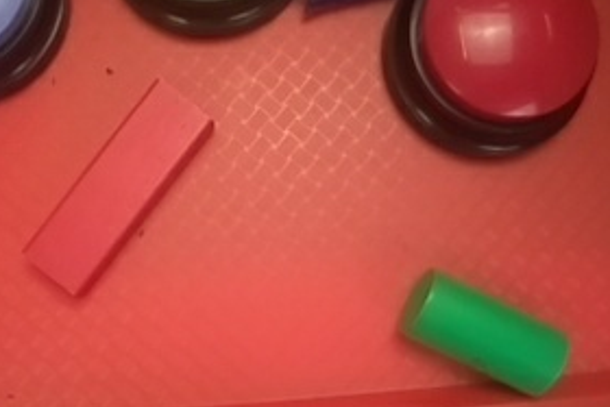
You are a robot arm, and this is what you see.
Question: Camera-to-red block range in m?
Answer: 0.286 m.

Question: Camera-to-red button range in m?
Answer: 0.263 m.

Question: Width across the red block, please. Report lengths in m.
Answer: 0.029 m.

